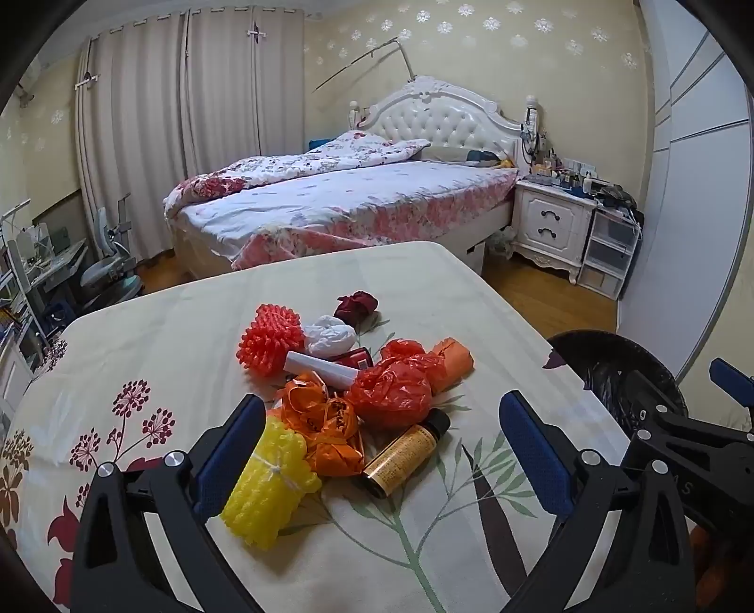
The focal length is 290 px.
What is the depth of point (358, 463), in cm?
15.1
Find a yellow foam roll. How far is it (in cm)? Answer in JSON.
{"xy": [273, 484], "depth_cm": 12.5}
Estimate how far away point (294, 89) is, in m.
2.34
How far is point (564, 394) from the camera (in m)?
0.20
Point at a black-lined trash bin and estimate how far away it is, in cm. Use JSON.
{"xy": [598, 356], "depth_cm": 36.8}
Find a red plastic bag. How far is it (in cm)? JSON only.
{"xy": [391, 394], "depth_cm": 17.3}
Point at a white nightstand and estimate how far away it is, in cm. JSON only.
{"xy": [551, 220], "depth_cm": 148.2}
